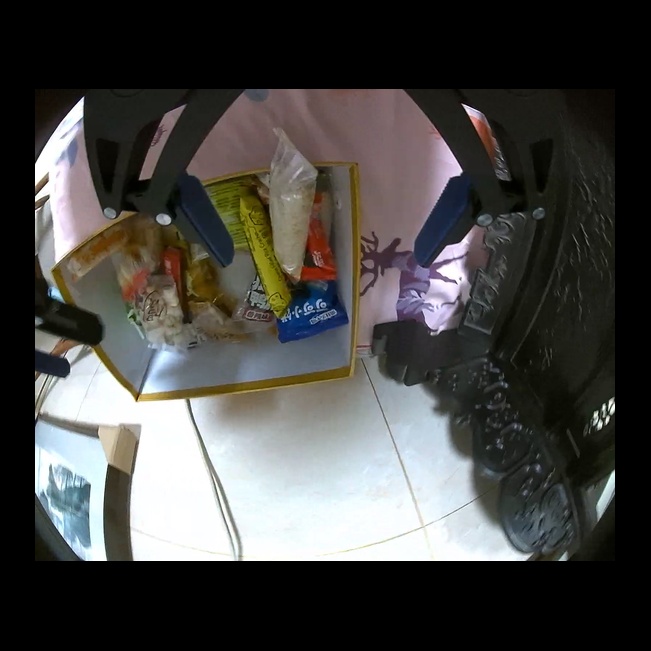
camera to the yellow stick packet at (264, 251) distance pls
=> 194 mm
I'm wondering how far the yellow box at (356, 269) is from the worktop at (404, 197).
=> 162 mm
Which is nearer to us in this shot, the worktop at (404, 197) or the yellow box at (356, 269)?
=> The yellow box
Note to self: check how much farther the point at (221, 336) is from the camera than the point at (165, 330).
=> 65 mm
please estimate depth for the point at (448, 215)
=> 70 mm
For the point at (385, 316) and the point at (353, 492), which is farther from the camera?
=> The point at (385, 316)
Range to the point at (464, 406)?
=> 250 mm
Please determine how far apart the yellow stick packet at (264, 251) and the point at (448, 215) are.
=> 165 mm
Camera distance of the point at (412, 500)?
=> 224 mm
